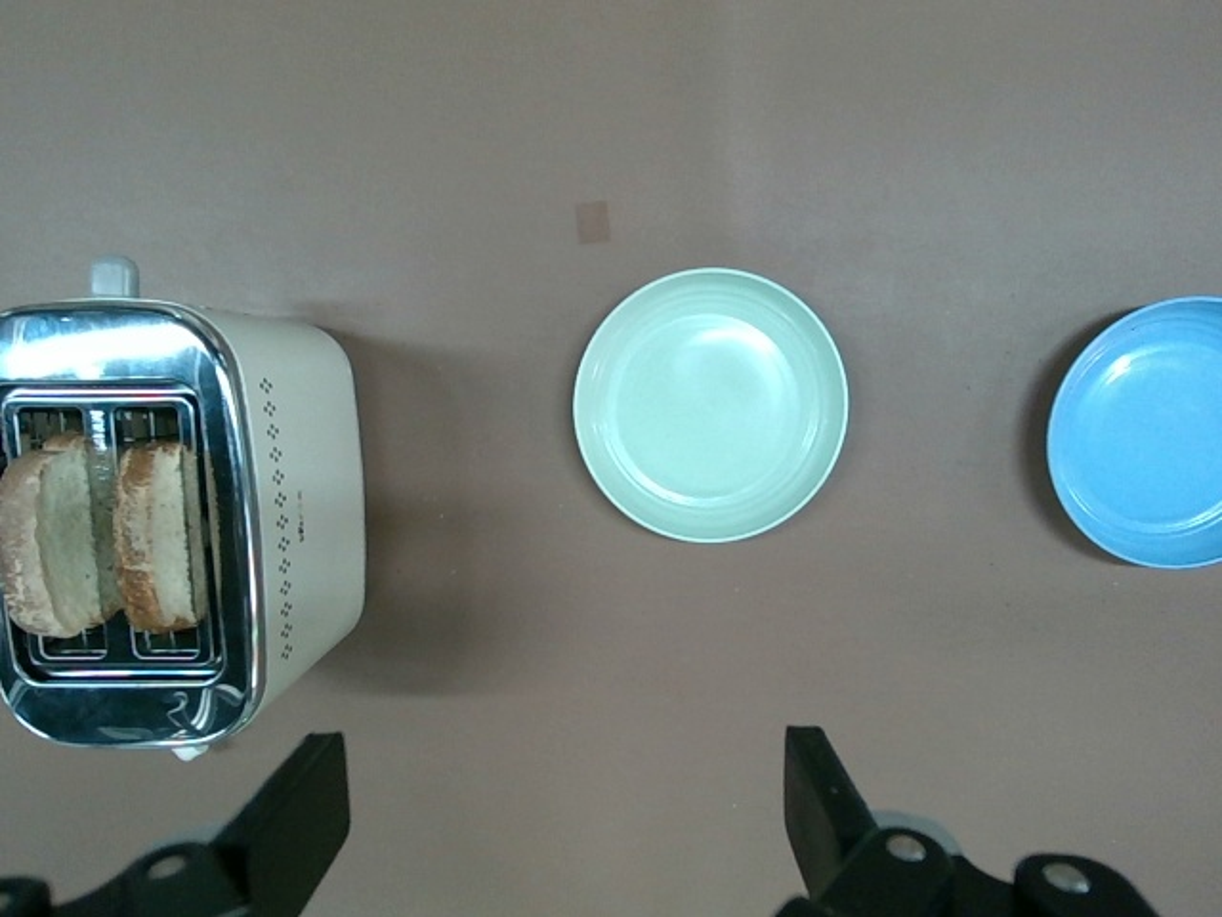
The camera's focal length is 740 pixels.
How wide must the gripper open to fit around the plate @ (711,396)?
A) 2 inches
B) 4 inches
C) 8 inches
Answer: C
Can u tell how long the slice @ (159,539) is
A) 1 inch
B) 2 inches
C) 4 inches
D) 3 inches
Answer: C
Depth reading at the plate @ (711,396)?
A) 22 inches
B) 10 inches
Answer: A
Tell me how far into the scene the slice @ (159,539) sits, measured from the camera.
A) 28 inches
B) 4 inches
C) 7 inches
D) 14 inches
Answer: D
